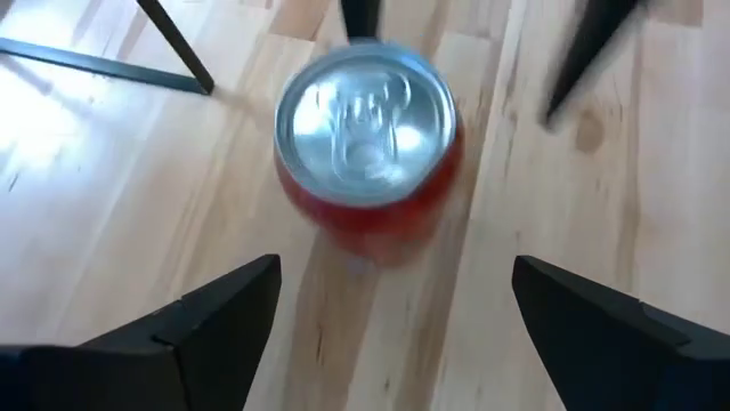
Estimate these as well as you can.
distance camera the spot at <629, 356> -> Around 66mm
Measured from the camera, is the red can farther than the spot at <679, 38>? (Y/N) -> N
